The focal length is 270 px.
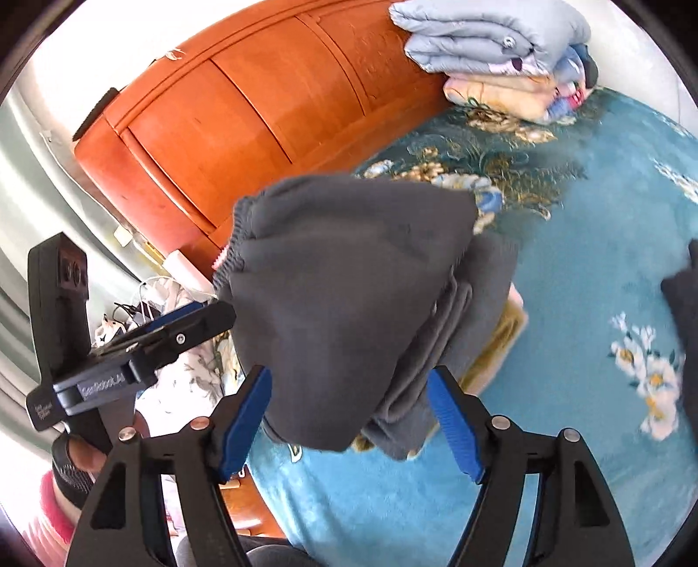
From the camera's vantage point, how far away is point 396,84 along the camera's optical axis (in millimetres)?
604

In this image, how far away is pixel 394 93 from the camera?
62.4 centimetres

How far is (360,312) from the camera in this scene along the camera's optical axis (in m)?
0.157

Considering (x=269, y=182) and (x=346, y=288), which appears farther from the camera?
(x=269, y=182)

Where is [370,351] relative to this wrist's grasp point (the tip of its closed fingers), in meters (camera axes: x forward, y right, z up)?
(0.025, 0.013, 0.005)

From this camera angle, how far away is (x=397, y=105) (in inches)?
25.72

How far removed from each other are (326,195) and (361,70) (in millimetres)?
666

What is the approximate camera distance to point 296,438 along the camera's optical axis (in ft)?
0.486

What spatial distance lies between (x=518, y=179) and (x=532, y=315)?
1.041 feet

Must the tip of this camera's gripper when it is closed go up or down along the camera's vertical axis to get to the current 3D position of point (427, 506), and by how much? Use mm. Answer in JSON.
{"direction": "down", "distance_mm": 187}

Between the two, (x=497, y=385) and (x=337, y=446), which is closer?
(x=337, y=446)

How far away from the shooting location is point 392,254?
16.5cm

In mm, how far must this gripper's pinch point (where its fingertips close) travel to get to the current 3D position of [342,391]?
29

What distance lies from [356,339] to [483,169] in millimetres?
537

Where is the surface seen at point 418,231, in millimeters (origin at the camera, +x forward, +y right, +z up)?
(167, 48, 44)

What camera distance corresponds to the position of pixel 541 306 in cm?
28.3

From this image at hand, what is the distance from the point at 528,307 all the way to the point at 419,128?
2.261 feet

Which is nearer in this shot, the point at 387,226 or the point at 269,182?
the point at 387,226

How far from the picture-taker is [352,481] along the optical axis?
26.3 centimetres

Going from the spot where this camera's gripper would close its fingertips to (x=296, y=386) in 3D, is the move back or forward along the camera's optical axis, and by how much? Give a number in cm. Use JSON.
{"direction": "forward", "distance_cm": 2.8}

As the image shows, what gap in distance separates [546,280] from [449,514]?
0.322 m

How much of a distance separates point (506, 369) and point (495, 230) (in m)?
0.238

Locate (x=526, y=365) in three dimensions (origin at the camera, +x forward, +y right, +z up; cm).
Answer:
(25.5, 21.3, -7.9)

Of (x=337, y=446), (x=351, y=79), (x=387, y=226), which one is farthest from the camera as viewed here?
(x=351, y=79)

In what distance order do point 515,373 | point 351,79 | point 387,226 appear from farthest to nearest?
point 351,79, point 515,373, point 387,226

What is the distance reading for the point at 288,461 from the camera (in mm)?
307

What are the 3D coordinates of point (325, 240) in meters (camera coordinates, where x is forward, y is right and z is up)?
(0.179, -0.014, 0.039)
